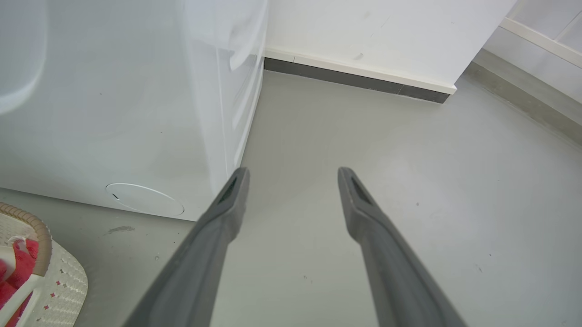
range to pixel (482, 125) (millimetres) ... 791
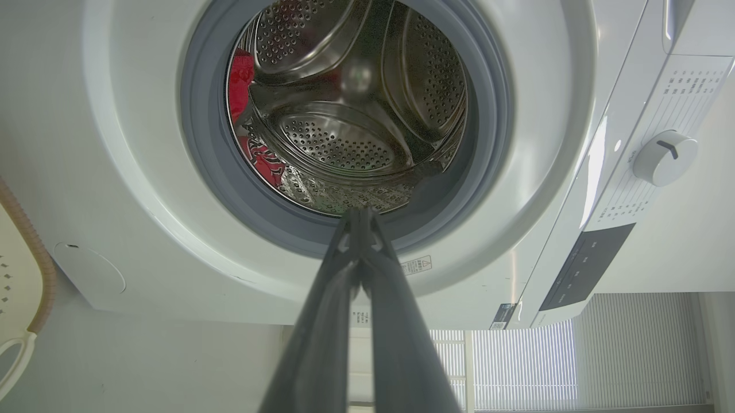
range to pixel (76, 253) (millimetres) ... 394
